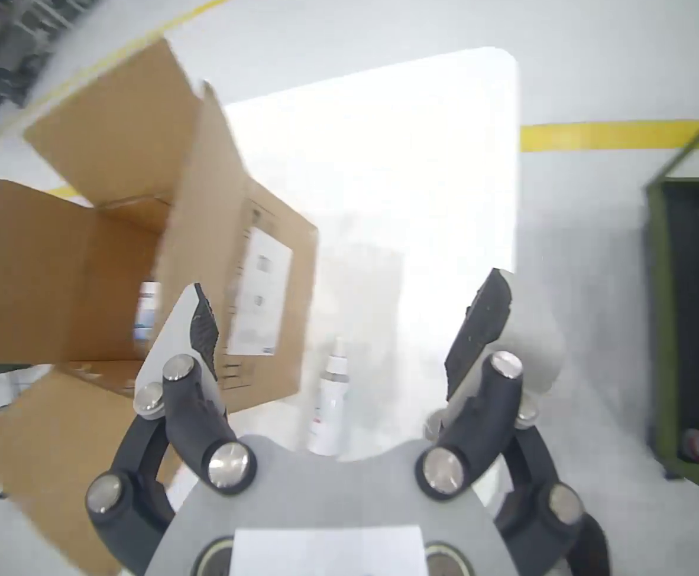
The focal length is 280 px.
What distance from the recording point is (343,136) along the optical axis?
1.417ft

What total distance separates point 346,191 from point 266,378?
10.95 inches

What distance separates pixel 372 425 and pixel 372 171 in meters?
0.34

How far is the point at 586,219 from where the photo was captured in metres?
0.84

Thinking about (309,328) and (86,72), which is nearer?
(309,328)

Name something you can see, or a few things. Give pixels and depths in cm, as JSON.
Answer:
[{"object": "small white spray bottle", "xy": [329, 404], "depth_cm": 33.0}]

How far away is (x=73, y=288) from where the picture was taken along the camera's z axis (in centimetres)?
37.5

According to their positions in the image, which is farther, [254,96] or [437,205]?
[254,96]

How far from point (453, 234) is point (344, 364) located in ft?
0.68

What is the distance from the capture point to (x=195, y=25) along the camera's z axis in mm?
1793

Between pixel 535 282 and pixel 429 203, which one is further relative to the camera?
pixel 535 282

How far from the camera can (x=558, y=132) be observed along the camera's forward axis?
902mm

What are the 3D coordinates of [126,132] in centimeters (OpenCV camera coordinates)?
(-23.1, -15.9, 26.7)

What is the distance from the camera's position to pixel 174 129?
0.834ft

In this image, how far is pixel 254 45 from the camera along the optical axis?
1.52 meters

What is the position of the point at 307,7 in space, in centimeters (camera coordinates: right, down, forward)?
(-23.8, -156.5, 142.5)

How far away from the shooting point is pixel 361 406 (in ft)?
1.16

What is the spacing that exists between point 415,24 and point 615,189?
3.567 feet
